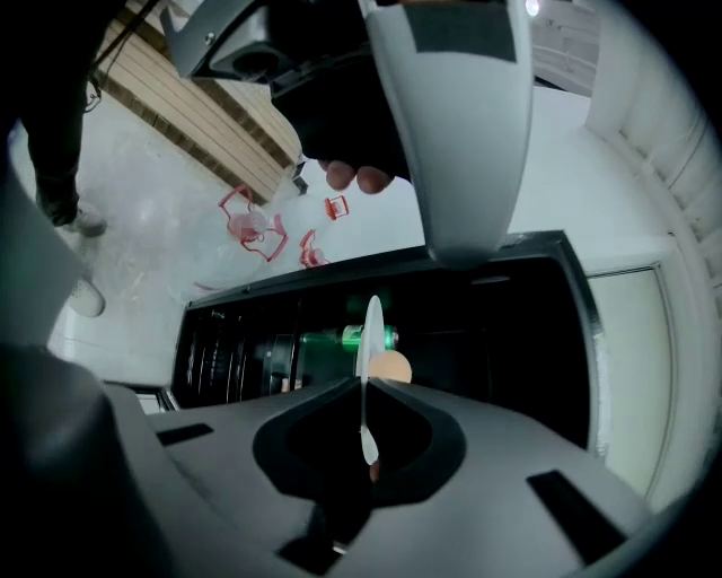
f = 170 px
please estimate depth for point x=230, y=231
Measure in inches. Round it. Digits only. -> 14
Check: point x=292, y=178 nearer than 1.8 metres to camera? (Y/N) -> Y.
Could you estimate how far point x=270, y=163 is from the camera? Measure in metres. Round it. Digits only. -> 0.97
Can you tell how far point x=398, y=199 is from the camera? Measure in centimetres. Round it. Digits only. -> 84
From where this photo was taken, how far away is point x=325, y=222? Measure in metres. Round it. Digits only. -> 0.75
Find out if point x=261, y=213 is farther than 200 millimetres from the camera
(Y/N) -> Y.
